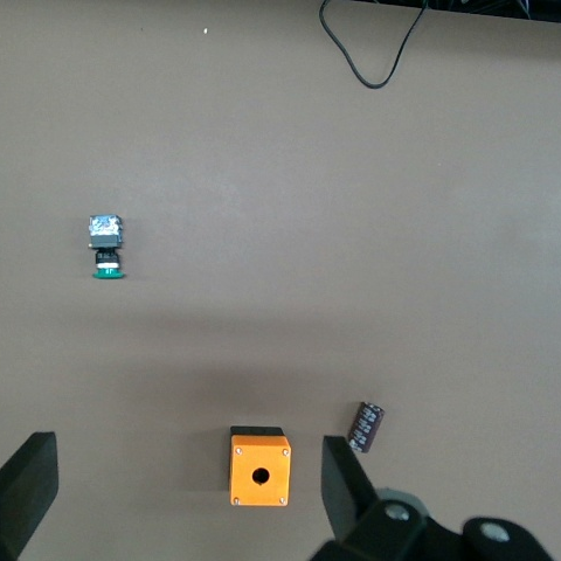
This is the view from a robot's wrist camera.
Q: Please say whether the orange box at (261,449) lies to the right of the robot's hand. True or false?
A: True.
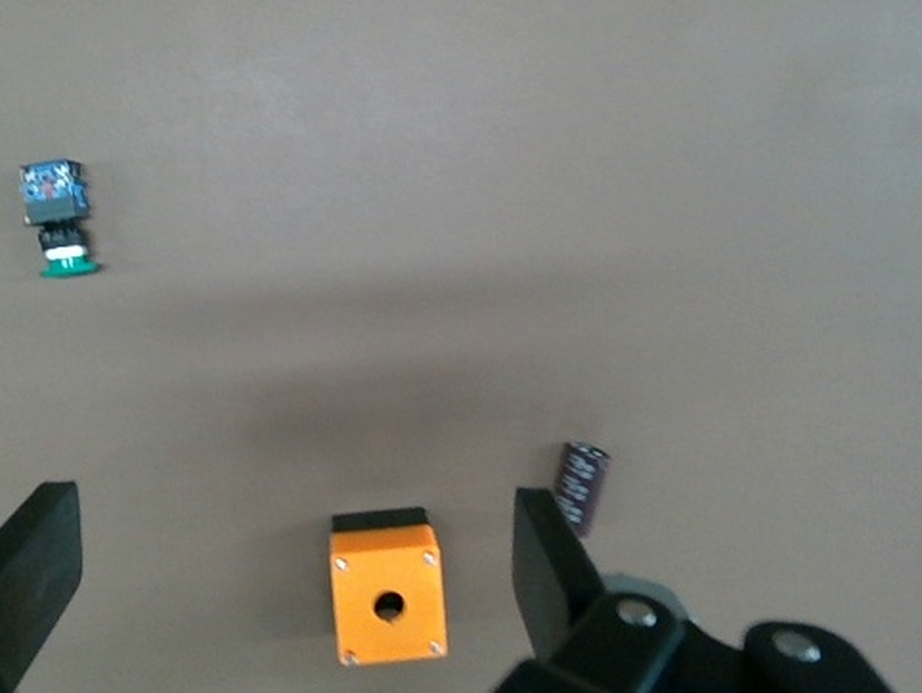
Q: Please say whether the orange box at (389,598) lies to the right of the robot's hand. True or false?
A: True.
